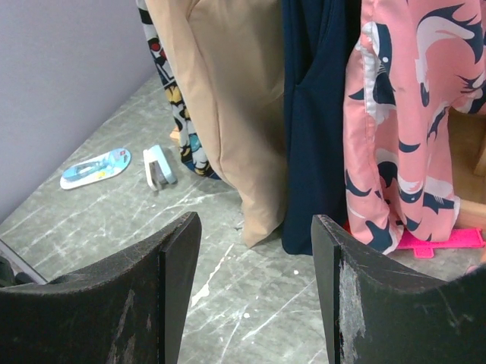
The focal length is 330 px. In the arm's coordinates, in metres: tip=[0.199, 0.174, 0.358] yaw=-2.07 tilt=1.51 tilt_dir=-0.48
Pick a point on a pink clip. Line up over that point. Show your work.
Pink clip: at (465, 238)
Spot straight below the gripper: (323, 352)
Gap right in the picture ≈ 0.209 m
Gap up in the picture ≈ 0.133 m
Picture right, in the arm's axes = (cos(yaw), sin(yaw)) = (cos(-2.07), sin(-2.07)) = (-0.479, -0.878)
Picture up, in the arm's axes = (-sin(yaw), cos(yaw)) = (0.878, -0.479)
Move = gap right * picture right + gap up * picture up = 0.209 * (-0.479, -0.878) + 0.133 * (0.878, -0.479) = (0.017, -0.247) m
Goal = tip + move = (0.199, 0.174) + (0.017, -0.247) = (0.216, -0.073) m
Distance to move = sqrt(0.017^2 + (-0.247)^2) = 0.248 m
Already lined up (within 0.02 m)? 0.248 >= 0.02, so no
